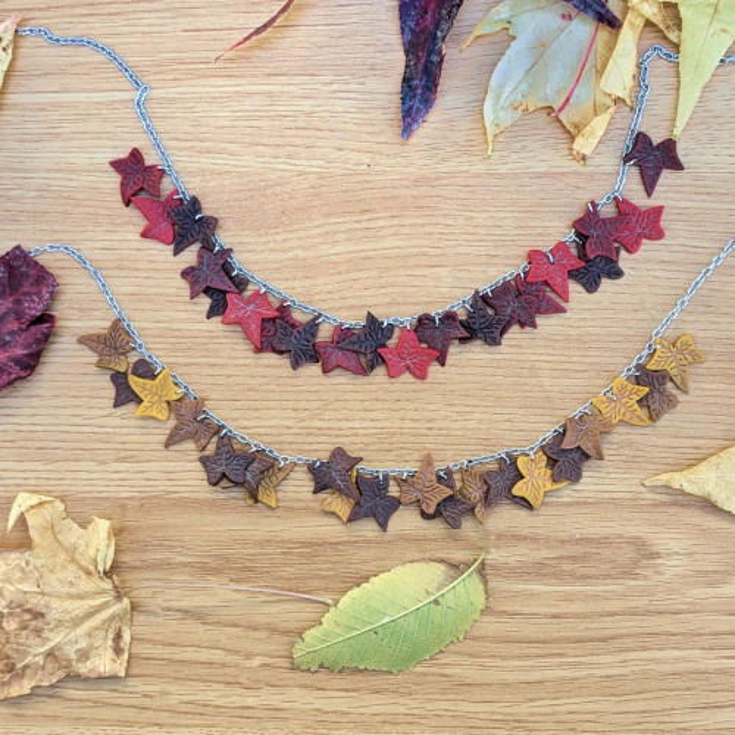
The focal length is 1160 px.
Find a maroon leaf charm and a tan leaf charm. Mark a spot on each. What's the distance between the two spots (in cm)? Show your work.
Maroon leaf charm: at (603, 231), depth ≈ 41.4 cm
Tan leaf charm: at (675, 359), depth ≈ 41.1 cm
Difference in the image plane ≈ 5.2 cm
Depth difference = 41.4 - 41.1 = 0.3 cm
Total distance = sqrt(difference in the image plane^2 + depth difference^2) = sqrt(5.2^2 + 0.3^2) = 5.2 cm
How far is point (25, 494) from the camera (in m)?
0.404
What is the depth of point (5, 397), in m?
0.412
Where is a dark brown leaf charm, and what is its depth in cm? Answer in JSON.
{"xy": [193, 227], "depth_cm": 41.4}
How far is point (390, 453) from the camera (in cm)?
41.2
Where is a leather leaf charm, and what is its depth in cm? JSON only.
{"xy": [622, 403], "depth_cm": 41.0}
